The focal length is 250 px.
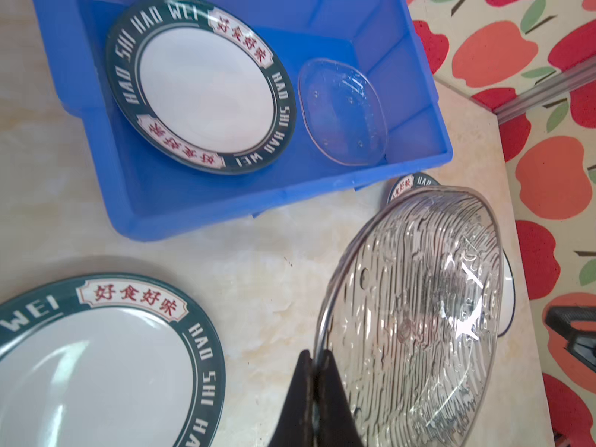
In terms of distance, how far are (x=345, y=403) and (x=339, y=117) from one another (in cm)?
34.4

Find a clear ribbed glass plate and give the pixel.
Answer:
(415, 310)

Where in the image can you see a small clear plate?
(343, 112)

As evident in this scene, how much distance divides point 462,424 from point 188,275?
0.776 ft

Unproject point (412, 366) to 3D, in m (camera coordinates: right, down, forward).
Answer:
(0.064, 0.075, 0.137)

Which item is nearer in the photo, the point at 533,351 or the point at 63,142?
the point at 63,142

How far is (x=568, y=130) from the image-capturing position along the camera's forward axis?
533 mm

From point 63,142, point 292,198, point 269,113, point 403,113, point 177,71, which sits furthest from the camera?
point 403,113

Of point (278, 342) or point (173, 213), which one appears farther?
point (278, 342)

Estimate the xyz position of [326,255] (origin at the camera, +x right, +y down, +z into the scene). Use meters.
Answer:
(0.037, 0.037, 0.315)

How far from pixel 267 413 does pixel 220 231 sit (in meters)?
0.177

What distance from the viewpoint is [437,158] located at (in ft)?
0.966

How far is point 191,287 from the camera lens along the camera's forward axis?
9.63 inches

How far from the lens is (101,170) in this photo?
14.7 centimetres

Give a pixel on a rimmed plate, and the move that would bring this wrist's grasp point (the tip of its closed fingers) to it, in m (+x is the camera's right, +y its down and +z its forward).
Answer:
(197, 88), offset (-0.109, -0.180, 0.170)

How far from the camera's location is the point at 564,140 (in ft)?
1.761

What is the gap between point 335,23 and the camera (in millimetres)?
351

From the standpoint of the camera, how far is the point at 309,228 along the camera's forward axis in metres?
0.311

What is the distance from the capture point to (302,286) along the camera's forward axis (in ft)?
0.964

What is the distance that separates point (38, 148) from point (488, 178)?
71.6 centimetres
